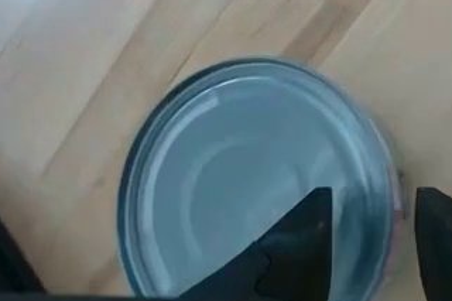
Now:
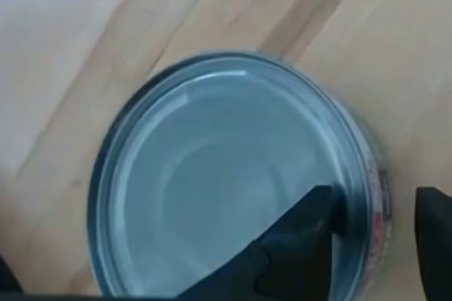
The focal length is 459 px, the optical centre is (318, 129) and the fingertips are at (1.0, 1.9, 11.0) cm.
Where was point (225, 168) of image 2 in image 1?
[254, 166]
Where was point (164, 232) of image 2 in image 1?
[191, 228]
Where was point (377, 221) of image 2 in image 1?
[396, 222]
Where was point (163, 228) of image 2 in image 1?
[190, 224]
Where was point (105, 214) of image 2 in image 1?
[133, 212]
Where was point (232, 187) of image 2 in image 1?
[260, 183]
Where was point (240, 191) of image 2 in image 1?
[264, 188]
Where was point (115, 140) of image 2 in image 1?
[144, 141]
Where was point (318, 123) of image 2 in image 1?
[342, 125]
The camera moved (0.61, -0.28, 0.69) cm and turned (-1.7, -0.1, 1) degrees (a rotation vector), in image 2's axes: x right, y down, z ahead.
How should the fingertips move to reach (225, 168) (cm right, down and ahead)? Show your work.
In image 1: (254, 166)
Lens distortion: small
Corrected for the turn = (254, 166) rotated by (1.7, 0.1, -1) degrees = (255, 153)
Parallax in x = 255 - 225 = 30 px
Pixels from centre = 255 - 318 = -63 px
Depth = (focal length * move right - pixels from centre * move ahead) / parallax = (459 * 0.61 - (-63) * 0.69) / 30 = (279.99 - (-43.47)) / 30 = 323.46 / 30 = 10.8 cm
Right of the camera = (x - centre x) * depth / focal length = (225 - 318) * 10.8 / 459 = -2.2 cm
Down from the camera = (y - centre y) * depth / focal length = (168 - 129) * 10.8 / 459 = 0.9 cm
From the fingertips = (right, down, depth) - fingertips = (-2.2, 0.9, 10.8) - (1.0, 1.9, 11.0) = (-3.2, -1.0, -0.2) cm
Would the fingertips close on that exact spot? maybe
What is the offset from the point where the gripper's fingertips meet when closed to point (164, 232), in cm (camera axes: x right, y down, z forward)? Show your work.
In image 1: (191, 228)
Lens distortion: small
Corrected for the turn = (191, 228) rotated by (1.7, 0.1, -1) degrees = (194, 216)
Parallax in x = 194 - 164 = 30 px
Pixels from centre = 194 - 318 = -124 px
Depth = (focal length * move right - pixels from centre * move ahead) / parallax = (459 * 0.61 - (-124) * 0.69) / 30 = (279.99 - (-85.56)) / 30 = 365.55 / 30 = 12.2 cm
Right of the camera = (x - centre x) * depth / focal length = (164 - 318) * 12.2 / 459 = -4.1 cm
Down from the camera = (y - centre y) * depth / focal length = (232 - 129) * 12.2 / 459 = 2.7 cm
From the fingertips = (right, down, depth) - fingertips = (-4.1, 2.7, 12.2) - (1.0, 1.9, 11.0) = (-5.1, 0.8, 1.2) cm
Would the fingertips close on that exact spot? no
